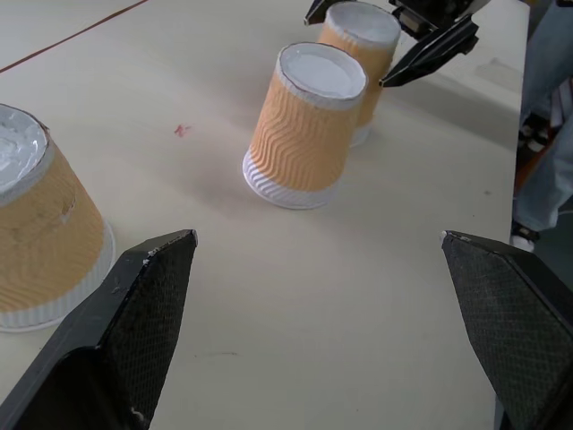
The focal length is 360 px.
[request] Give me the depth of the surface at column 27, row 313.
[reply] around 0.164 m
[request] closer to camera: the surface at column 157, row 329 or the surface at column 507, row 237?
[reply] the surface at column 157, row 329
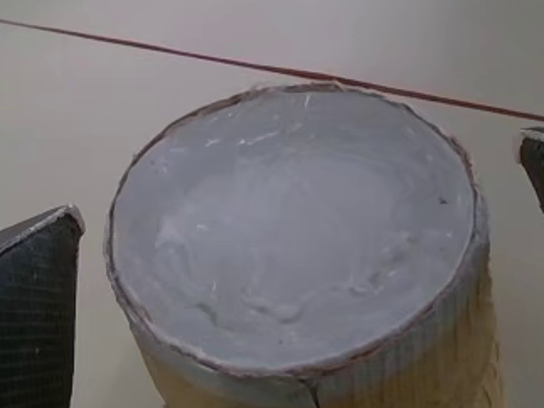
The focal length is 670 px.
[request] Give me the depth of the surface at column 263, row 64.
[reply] around 0.265 m
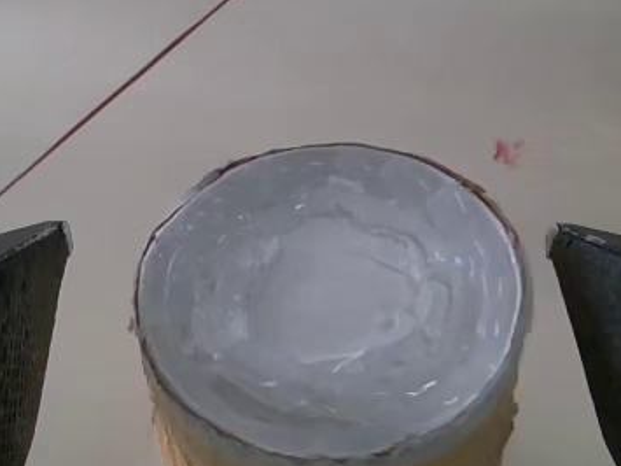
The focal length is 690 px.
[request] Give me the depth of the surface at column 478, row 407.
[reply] around 0.080 m
